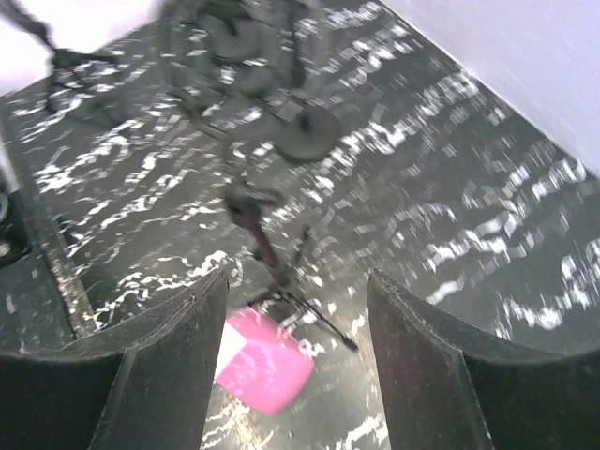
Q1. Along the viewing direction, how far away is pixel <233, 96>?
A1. 0.641 meters

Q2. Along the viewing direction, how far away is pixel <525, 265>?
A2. 0.482 meters

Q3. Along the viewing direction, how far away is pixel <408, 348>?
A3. 0.093 meters

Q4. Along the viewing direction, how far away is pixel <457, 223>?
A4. 0.515 meters

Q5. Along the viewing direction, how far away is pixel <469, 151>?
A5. 0.557 meters

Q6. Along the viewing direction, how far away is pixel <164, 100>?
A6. 0.659 meters

